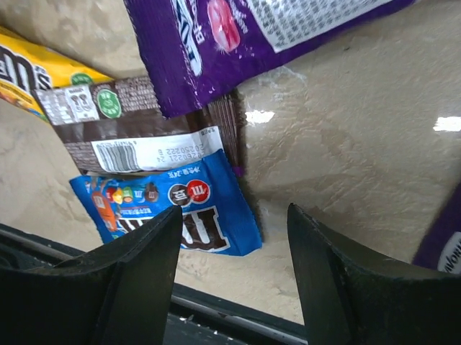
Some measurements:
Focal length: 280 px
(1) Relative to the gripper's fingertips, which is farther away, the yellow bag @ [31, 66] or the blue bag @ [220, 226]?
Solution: the yellow bag
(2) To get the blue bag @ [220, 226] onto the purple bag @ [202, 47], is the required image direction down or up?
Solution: up
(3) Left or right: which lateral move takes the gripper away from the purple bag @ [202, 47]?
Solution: right
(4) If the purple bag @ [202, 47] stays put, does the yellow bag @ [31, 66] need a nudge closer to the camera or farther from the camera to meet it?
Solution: closer
